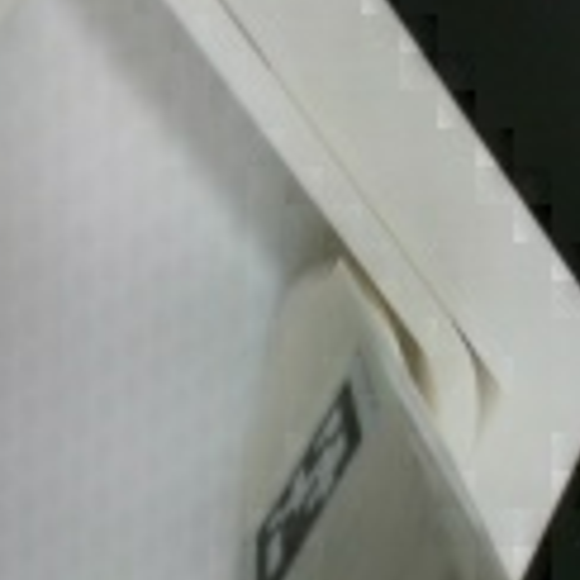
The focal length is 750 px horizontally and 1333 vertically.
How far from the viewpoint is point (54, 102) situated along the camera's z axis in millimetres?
181

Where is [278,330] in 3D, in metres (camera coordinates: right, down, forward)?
(-0.003, 0.005, 0.181)

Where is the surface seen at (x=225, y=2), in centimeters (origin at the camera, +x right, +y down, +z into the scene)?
(-1.3, -3.2, 15.3)

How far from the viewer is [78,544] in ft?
0.633

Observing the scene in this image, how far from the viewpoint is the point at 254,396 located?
189mm

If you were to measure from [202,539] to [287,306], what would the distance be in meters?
0.042

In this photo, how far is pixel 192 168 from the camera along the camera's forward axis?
183 millimetres

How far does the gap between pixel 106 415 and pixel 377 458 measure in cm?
11.4

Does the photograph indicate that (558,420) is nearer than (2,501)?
Yes

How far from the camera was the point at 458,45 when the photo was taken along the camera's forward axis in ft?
0.596

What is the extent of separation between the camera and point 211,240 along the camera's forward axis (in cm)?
18.5

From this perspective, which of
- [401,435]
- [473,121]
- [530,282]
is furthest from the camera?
[473,121]

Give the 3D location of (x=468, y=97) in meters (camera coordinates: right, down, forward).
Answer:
(0.044, -0.027, 0.183)

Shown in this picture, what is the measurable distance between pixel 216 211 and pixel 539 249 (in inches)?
3.00

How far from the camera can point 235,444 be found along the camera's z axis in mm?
191

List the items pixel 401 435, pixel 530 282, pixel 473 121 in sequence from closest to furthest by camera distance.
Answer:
1. pixel 401 435
2. pixel 530 282
3. pixel 473 121

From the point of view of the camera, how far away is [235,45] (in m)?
0.154

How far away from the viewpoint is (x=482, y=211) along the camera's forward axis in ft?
0.518

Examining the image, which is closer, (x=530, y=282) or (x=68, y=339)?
(x=530, y=282)

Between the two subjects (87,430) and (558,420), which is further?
(87,430)

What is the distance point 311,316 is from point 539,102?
6.8 cm

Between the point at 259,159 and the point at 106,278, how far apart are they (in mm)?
40
